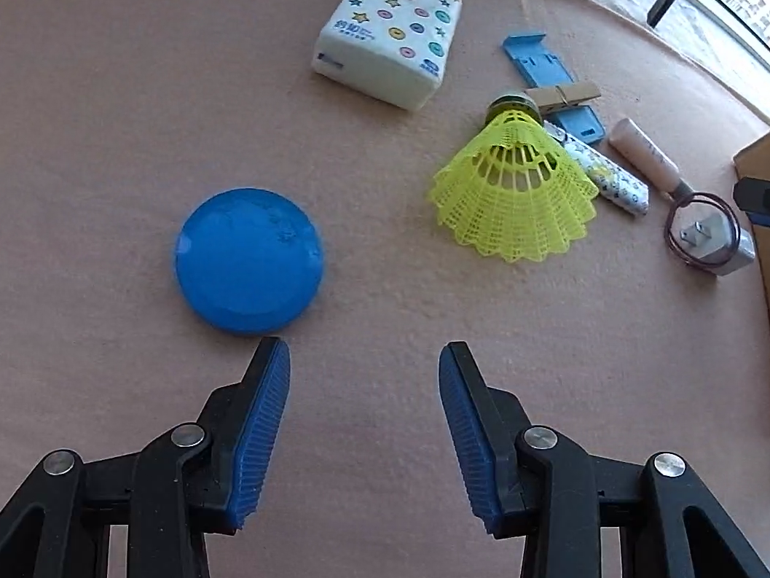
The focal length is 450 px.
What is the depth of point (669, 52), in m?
0.333
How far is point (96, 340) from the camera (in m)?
0.128
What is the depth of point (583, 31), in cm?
28.3
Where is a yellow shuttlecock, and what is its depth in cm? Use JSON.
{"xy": [513, 197], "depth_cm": 17.2}
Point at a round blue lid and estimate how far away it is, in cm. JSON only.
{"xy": [246, 249], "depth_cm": 14.2}
